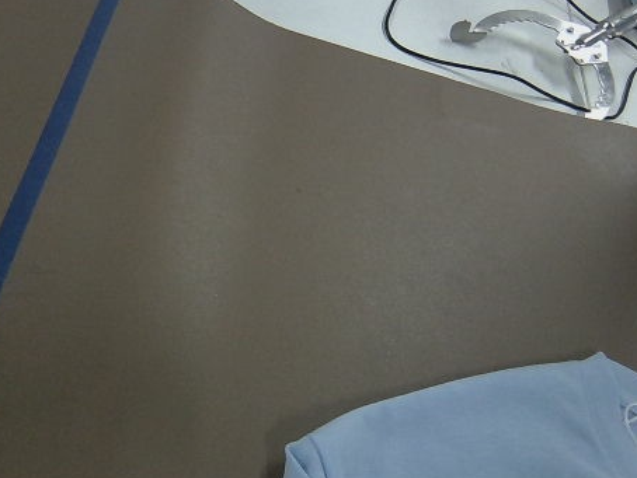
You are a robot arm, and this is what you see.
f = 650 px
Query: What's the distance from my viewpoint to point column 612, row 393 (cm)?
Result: approximately 32.0 cm
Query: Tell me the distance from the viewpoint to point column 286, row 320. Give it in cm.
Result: approximately 28.6 cm
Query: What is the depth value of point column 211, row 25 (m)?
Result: approximately 0.364 m
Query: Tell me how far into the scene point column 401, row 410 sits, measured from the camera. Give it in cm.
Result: approximately 28.0 cm
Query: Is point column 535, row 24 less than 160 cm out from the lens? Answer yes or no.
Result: yes
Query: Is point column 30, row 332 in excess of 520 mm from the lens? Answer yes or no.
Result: no
